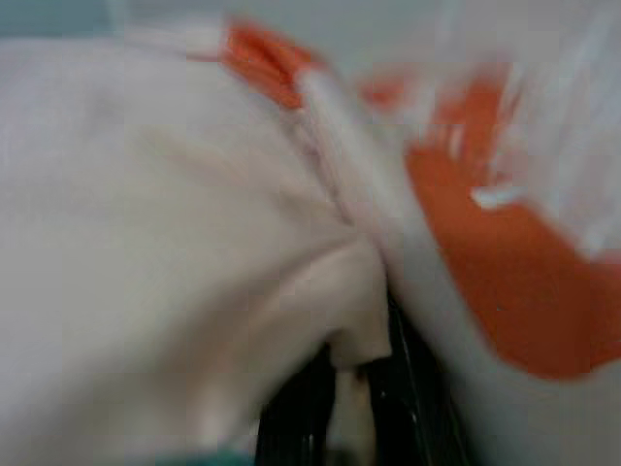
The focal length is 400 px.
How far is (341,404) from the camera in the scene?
68mm

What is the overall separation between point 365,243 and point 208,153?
0.04 metres

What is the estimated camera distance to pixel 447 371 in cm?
7.2

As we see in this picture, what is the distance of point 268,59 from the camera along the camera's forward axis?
0.366 feet

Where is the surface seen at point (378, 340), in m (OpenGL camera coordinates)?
(0.011, -0.019, -0.069)

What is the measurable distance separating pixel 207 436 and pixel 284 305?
0.95 inches

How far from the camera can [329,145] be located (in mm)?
90

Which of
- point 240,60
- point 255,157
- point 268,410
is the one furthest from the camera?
point 240,60

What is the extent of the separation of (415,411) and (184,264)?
4.4 centimetres

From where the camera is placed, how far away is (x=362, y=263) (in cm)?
7.0

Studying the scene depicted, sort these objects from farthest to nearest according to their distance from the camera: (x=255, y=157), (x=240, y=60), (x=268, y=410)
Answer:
(x=240, y=60)
(x=255, y=157)
(x=268, y=410)

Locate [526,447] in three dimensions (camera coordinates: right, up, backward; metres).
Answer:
(0.036, -0.037, -0.067)

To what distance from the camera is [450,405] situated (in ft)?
0.21

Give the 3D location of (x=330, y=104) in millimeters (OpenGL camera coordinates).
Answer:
(4, 30, -94)

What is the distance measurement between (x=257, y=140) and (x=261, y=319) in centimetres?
4.3

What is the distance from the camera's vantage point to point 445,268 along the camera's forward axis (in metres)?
0.08

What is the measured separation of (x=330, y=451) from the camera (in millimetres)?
66

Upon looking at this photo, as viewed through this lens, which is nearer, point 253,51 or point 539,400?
point 539,400

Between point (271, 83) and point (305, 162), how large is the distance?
3.3 centimetres

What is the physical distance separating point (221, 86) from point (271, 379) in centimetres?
7.3

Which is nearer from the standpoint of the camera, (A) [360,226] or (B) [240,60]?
(A) [360,226]

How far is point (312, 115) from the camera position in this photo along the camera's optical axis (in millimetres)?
94

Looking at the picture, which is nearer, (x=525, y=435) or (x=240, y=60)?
(x=525, y=435)
